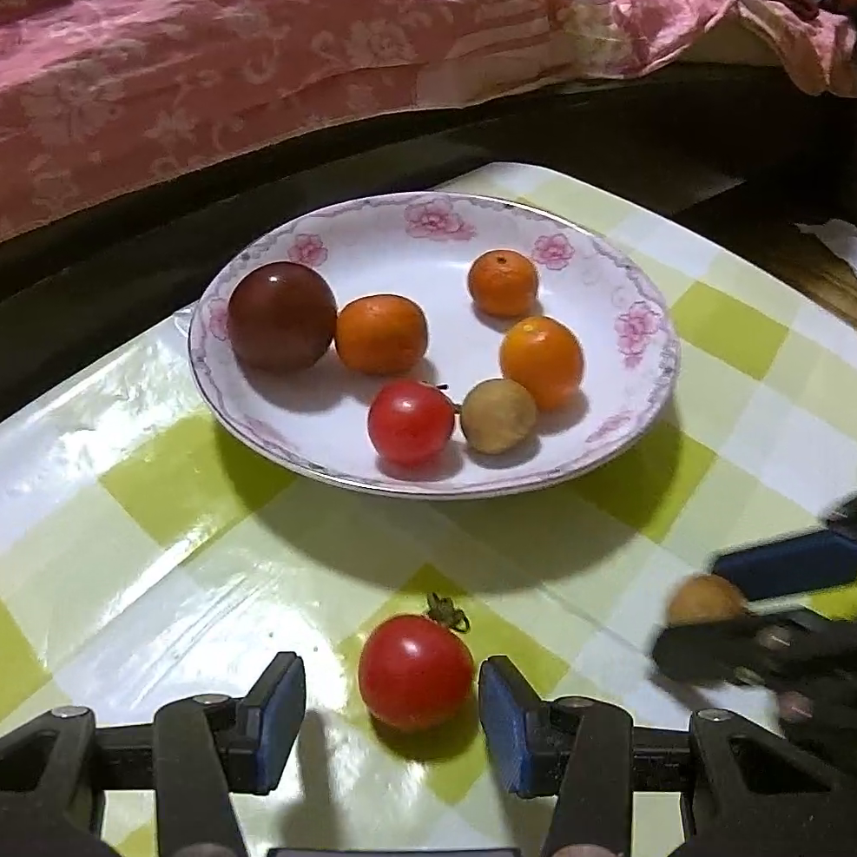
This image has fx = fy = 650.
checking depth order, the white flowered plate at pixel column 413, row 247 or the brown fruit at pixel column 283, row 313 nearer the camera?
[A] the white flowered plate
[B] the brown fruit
B

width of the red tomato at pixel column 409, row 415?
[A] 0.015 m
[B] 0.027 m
B

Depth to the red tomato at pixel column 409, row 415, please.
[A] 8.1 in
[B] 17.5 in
A

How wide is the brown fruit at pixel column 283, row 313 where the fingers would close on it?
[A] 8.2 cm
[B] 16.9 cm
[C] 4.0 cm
C

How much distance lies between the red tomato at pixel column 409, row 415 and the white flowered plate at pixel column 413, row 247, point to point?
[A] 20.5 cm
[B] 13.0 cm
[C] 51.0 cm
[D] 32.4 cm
B

